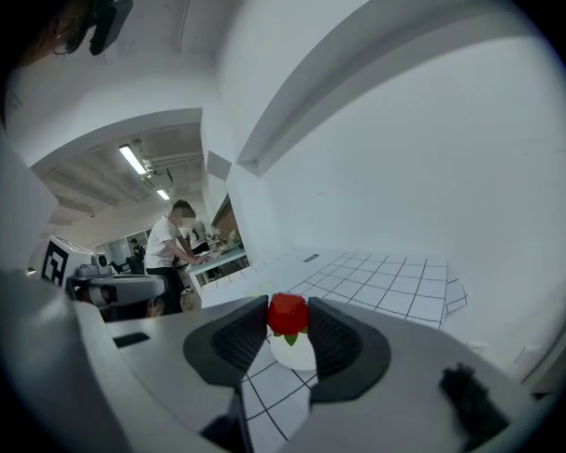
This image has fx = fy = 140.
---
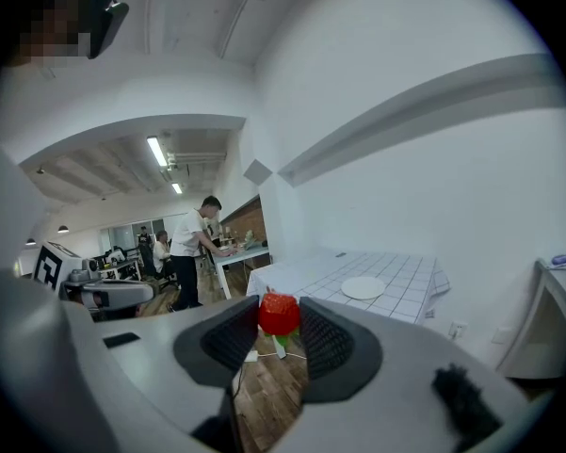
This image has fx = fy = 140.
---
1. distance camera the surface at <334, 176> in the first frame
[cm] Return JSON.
{"answer_cm": 53.6}
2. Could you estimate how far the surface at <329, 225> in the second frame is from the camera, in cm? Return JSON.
{"answer_cm": 103.0}
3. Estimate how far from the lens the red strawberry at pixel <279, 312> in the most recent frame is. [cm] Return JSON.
{"answer_cm": 9.9}
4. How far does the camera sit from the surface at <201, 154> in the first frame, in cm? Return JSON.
{"answer_cm": 282.2}
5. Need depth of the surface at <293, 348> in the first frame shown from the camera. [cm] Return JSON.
{"answer_cm": 21.6}
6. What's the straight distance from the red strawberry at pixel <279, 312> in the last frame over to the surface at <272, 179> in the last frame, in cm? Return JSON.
{"answer_cm": 126.3}
